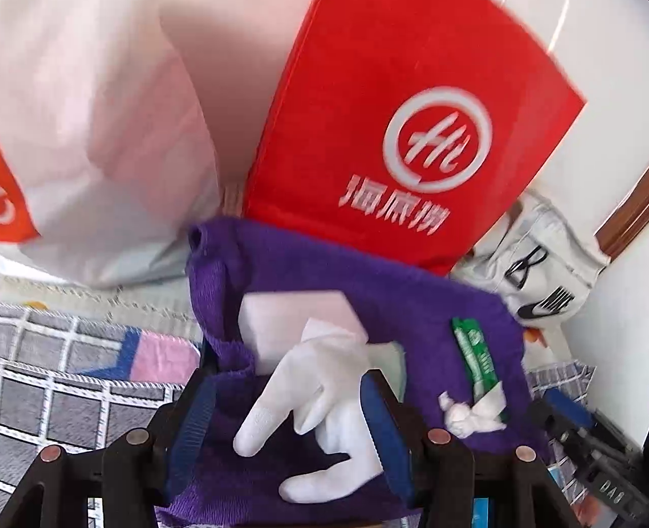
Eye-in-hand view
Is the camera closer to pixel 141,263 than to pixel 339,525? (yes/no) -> No
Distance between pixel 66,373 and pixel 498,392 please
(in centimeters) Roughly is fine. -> About 37 cm
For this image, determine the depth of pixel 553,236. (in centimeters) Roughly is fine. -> About 30 cm
